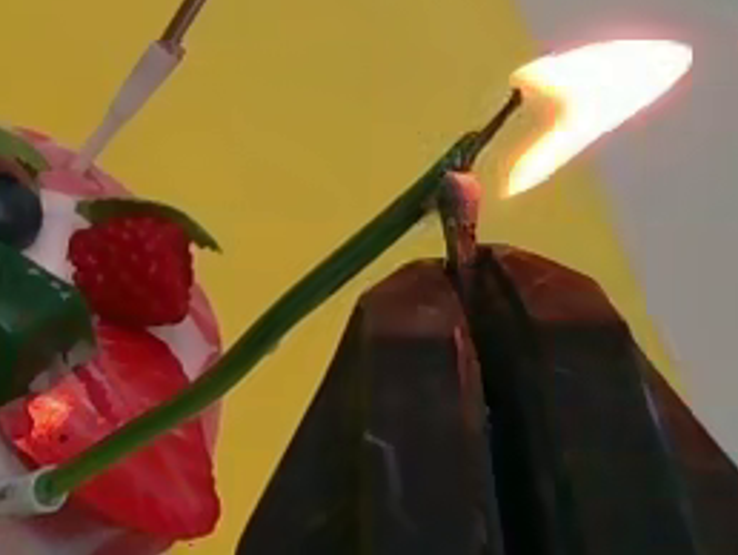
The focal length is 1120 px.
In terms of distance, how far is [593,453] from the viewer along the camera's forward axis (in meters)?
0.070

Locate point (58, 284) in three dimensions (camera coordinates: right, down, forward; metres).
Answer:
(-0.042, 0.001, 0.153)

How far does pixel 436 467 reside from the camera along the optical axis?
6.9 centimetres

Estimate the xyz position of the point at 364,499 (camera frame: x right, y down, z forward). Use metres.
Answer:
(0.000, 0.013, 0.067)

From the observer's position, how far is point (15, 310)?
14.8 centimetres

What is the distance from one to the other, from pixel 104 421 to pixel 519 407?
93 millimetres

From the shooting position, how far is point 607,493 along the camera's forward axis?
0.068m

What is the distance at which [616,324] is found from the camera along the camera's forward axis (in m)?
0.080

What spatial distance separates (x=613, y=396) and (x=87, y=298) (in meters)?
0.101

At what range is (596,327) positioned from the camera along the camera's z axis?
0.080 m

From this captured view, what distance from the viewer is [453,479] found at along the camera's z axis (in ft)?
0.223

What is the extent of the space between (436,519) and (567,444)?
0.010m

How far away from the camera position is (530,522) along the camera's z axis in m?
0.070

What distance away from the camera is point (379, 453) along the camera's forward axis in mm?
70

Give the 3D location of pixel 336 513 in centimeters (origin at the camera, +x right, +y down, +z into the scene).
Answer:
(-0.2, 1.4, 6.9)
